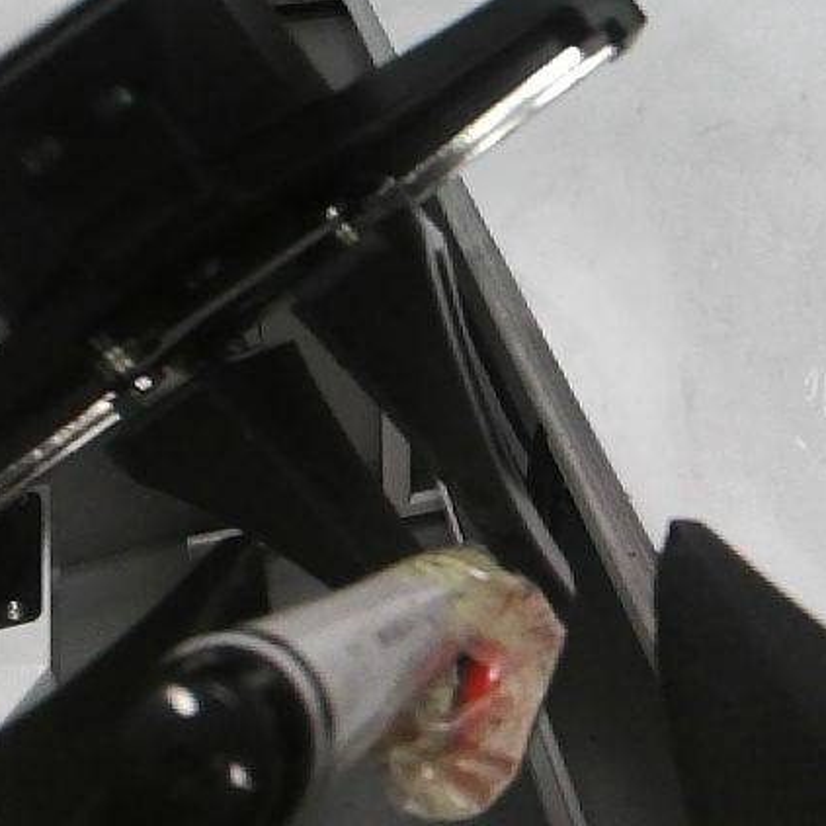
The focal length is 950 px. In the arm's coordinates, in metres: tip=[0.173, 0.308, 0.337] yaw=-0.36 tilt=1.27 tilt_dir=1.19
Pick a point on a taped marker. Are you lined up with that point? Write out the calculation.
Taped marker: pixel (381, 641)
Where the gripper would land if lowered vertically: (472, 596)
Offset right in the picture ~ -0.010 m
Offset up in the picture ~ -0.022 m
Picture right, in the arm's axes = (cos(yaw), sin(yaw)) = (cos(-0.36), sin(-0.36)) = (0.936, -0.352)
Picture up, in the arm's axes = (-sin(yaw), cos(yaw)) = (0.352, 0.936)
Move = offset right * picture right + offset up * picture up = -0.010 * (0.936, -0.352) + (-0.022) * (0.352, 0.936) = (-0.017, -0.017) m
New position = tip + move = (0.173, 0.308) + (-0.017, -0.017) = (0.156, 0.291) m
Distance to move = sqrt((-0.017)**2 + (-0.017)**2) = 0.024 m
Lined up (within 0.02 m)? 0.024 >= 0.02, so no
